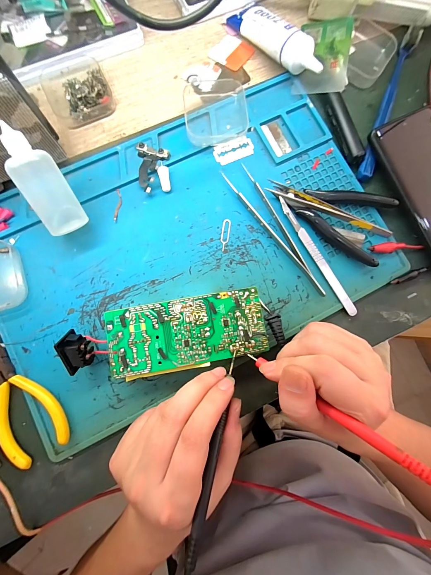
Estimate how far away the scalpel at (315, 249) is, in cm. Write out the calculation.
Edge pixels: (279, 197), (354, 315)
Actual span across the line of sight ≈ 13.9 cm
Apparent span = √((354 - 279)² + (315 - 197)²) = 140 px
Focal length ≈ 250 px
Depth = focal length × actual span / apparent span = 250 × 13.9 / 140 = 24.8 cm
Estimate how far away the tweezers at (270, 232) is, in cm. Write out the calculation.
Edge pixels: (220, 173), (325, 295)
Actual span across the line of sight ≈ 15.9 cm
Apparent span = √((325 - 220)² + (295 - 173)²) = 161 px
Depth = focal length × actual span / apparent span = 250 × 15.9 / 161 = 24.7 cm
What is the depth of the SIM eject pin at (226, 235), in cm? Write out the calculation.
Edge pixels: (227, 218), (223, 251)
Actual span across the line of sight ≈ 3.3 cm
Apparent span = √((227 - 223)² + (251 - 218)²) = 33 px
Depth = focal length × actual span / apparent span = 250 × 3.3 / 33 = 25.0 cm
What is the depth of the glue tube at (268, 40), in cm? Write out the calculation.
Edge pixels: (242, 11), (322, 71)
Actual span across the line of sight ≈ 10.7 cm
Apparent span = √((322 - 242)² + (71 - 11)²) = 100 px
Depth = focal length × actual span / apparent span = 250 × 10.7 / 100 = 26.8 cm
